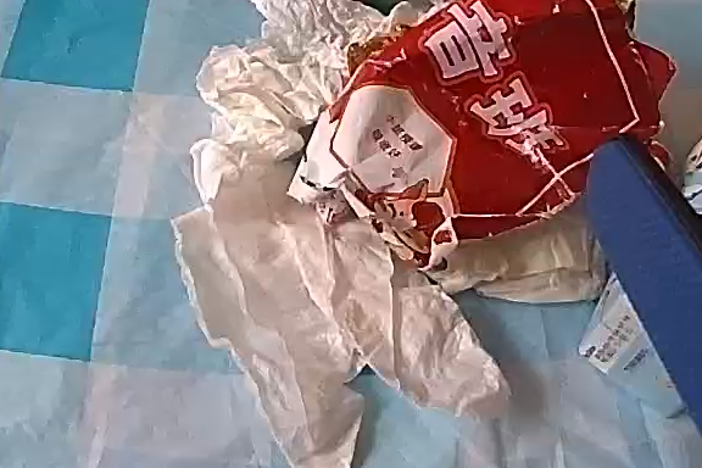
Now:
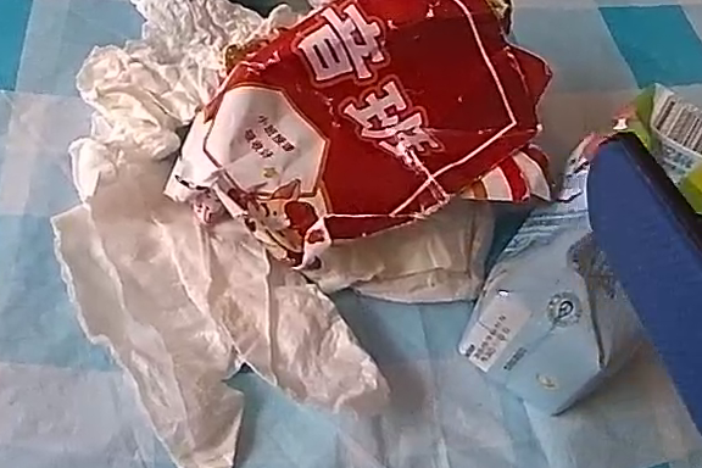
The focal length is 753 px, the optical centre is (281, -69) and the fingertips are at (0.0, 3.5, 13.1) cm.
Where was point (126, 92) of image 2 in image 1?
[247, 92]
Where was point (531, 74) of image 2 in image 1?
[655, 70]
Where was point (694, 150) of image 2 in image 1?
out of view
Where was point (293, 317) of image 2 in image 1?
[416, 319]
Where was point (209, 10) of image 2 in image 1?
[329, 8]
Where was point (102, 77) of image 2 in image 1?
[223, 77]
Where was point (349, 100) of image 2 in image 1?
[475, 98]
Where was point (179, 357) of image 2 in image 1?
[300, 360]
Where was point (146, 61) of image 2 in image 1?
[267, 60]
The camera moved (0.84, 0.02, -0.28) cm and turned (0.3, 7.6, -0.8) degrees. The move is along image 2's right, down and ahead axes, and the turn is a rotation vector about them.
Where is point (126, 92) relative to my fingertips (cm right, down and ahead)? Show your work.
Match in image 1: (247, 92)
Lens distortion: too large to triangulate
Depth ≈ 26.6 cm
Right of the camera ≈ -5.7 cm
Down from the camera ≈ 5.9 cm
From the fingertips = (right, down, depth) - fingertips = (-5.7, 5.9, 26.6) - (0.0, 3.5, 13.1) = (-5.7, 2.4, 13.5) cm
Between the fingers? no
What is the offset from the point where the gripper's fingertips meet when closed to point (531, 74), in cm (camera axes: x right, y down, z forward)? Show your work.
Match in image 1: (655, 70)
Lens distortion: too large to triangulate
Depth ≈ 25.7 cm
Right of the camera ≈ 9.0 cm
Down from the camera ≈ 5.2 cm
From the fingertips = (right, down, depth) - fingertips = (9.0, 5.2, 25.7) - (0.0, 3.5, 13.1) = (9.0, 1.7, 12.6) cm
Between the fingers? no
